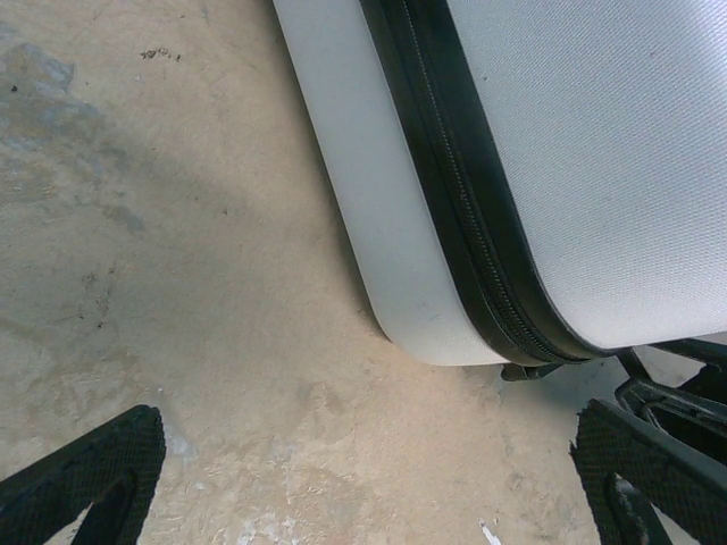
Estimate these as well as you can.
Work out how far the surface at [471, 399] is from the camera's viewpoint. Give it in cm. 30.1 cm
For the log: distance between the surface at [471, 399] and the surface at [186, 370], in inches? 7.4 in
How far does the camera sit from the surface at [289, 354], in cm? 23.3 cm
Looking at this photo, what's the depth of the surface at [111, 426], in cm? 7.9 cm
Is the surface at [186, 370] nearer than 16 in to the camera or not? yes
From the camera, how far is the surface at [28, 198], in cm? 18.5 cm
